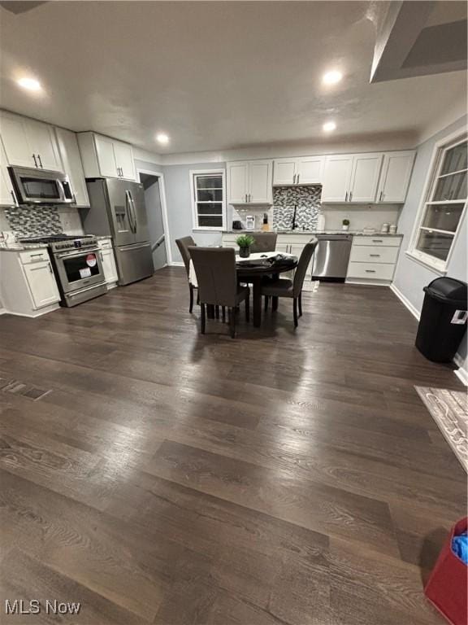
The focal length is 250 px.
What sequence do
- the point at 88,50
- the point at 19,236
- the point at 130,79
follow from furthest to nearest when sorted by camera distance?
the point at 19,236
the point at 130,79
the point at 88,50

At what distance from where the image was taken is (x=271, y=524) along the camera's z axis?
1.17 m

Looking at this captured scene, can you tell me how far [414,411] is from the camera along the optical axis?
1.81 meters

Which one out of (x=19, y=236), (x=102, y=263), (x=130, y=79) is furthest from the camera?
(x=102, y=263)

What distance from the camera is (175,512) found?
122 centimetres

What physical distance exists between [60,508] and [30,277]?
10.2 ft

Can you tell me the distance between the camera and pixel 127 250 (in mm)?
4742

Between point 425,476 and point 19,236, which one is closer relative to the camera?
point 425,476

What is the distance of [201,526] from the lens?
1167mm

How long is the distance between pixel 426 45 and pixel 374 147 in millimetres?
3357

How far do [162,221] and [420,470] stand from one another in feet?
20.8

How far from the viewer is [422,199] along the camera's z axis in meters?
3.70

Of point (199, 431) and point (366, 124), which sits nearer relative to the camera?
point (199, 431)

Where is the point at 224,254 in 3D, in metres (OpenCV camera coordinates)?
(-0.09, -0.55, 2.39)

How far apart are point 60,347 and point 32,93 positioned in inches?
108

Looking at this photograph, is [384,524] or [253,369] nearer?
[384,524]

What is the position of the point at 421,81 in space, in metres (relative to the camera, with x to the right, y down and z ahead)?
(1.81, -2.22, 2.43)

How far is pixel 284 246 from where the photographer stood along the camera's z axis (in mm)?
5109

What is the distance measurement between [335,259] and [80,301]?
14.9 ft

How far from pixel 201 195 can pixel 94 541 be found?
5990 millimetres

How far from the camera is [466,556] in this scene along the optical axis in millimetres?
801

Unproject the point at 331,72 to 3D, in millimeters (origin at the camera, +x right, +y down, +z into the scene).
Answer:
(878, -2170, 2273)

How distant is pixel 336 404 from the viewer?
1888mm
